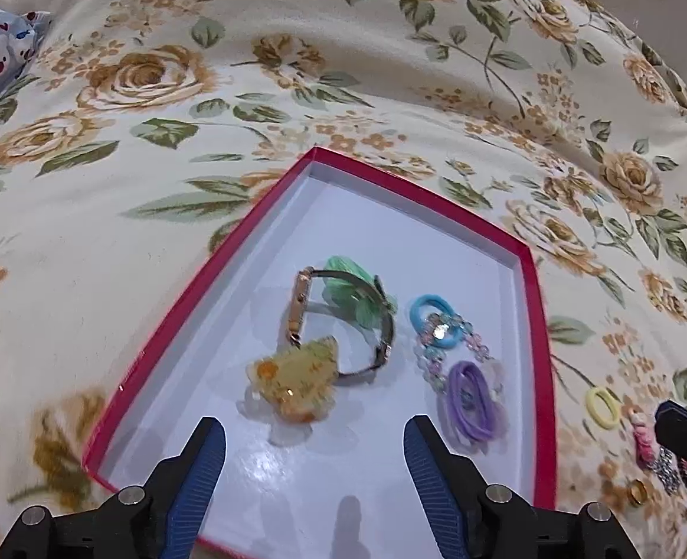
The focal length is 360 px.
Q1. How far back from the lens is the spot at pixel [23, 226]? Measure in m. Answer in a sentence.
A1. The scene depth at the spot at pixel [23, 226] is 0.214 metres.

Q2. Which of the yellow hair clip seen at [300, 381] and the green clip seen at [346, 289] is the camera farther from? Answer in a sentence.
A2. Given the yellow hair clip seen at [300, 381] and the green clip seen at [346, 289], the farther one from the lens is the green clip.

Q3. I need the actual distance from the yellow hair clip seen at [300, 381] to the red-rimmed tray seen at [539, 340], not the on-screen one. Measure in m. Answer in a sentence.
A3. A straight line from the yellow hair clip seen at [300, 381] to the red-rimmed tray seen at [539, 340] would be 0.178 metres long.

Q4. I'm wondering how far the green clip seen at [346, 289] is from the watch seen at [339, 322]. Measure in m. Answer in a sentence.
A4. Taking depth into account, the watch seen at [339, 322] and the green clip seen at [346, 289] are 0.020 metres apart.

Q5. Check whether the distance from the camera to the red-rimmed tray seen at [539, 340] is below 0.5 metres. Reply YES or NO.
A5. YES

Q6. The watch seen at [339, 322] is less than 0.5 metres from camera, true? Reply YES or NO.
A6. YES

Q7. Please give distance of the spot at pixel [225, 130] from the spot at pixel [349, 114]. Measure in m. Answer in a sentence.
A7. The estimated distance from the spot at pixel [349, 114] to the spot at pixel [225, 130] is 0.165 metres.

